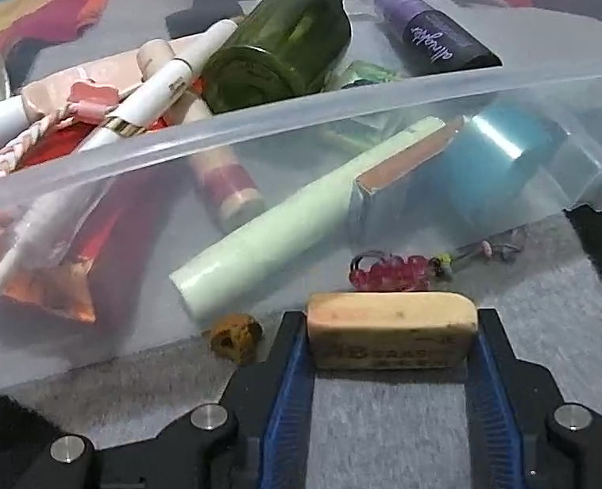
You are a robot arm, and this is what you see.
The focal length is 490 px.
From where the picture was taken, the white pen at column 155, row 94 is about 0.139 metres away.
Ranking the spot at column 437, row 481 and the dark green bottle at column 278, row 55 by depth, the farther comes out as the dark green bottle at column 278, row 55.
Taking depth into account, the dark green bottle at column 278, row 55 and the grey blanket at column 393, row 436 are 0.117 metres apart.
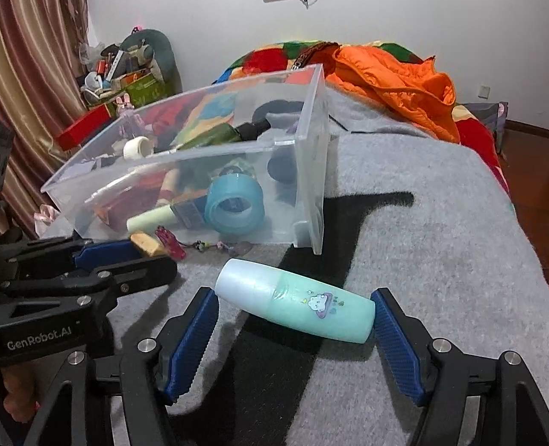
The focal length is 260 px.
From where the picture was taken, the blanket at column 447, row 242 is about 0.136 metres away.
Taking depth into account, the spot at column 356, row 363 and the blanket at column 447, row 242 are 0.091 metres apart.
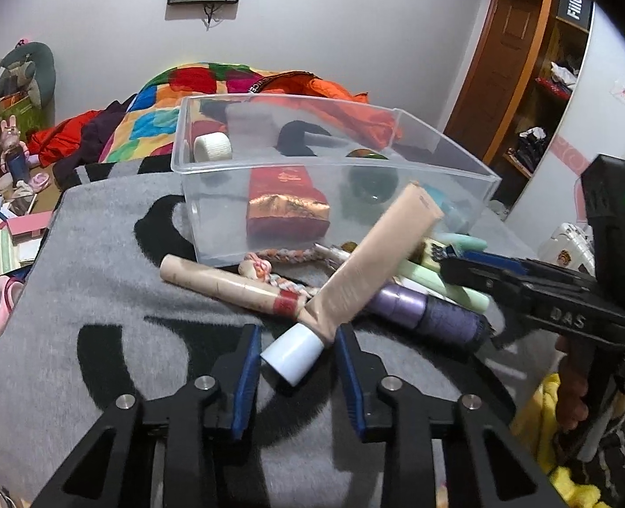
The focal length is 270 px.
From where the picture was taken, the spot at column 483, row 81 is about 1.553 metres away.
Taking depth into account, the white cap at column 295, row 359 and the purple bottle at column 427, row 312 are 0.078 metres apart.
